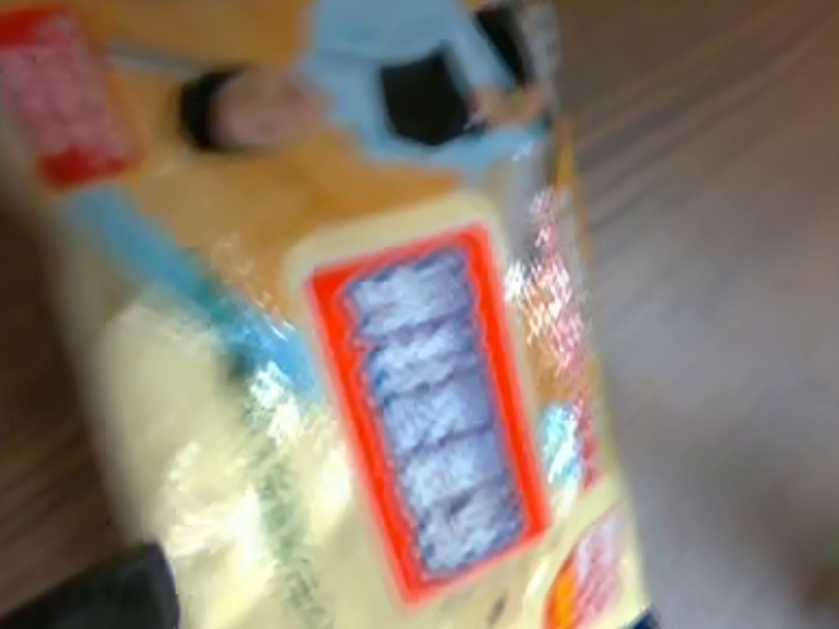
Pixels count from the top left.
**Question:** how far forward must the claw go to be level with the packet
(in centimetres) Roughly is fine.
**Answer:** 6 cm

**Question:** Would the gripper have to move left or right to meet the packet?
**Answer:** left

